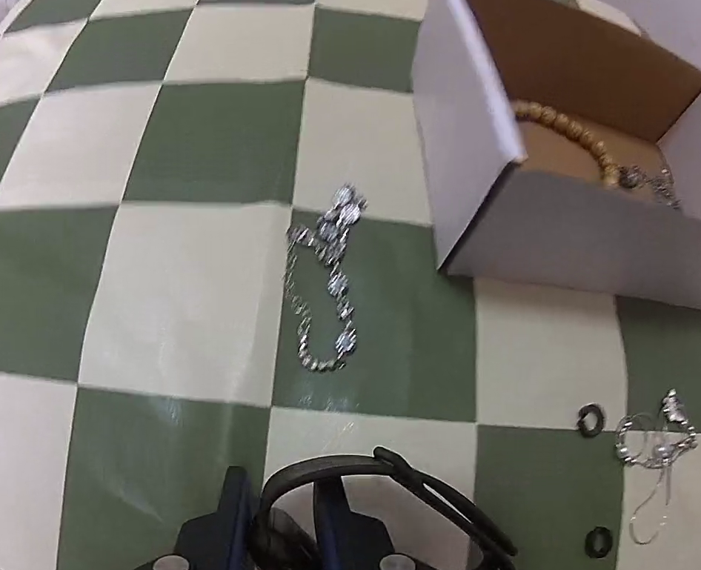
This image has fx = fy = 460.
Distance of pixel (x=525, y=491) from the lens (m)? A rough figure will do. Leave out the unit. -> 0.15
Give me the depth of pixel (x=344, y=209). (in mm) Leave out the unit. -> 189
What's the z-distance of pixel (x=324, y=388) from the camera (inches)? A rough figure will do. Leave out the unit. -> 6
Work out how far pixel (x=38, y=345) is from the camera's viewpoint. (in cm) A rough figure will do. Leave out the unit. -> 15
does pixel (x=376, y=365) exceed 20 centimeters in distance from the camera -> No
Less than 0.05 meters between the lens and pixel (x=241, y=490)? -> No
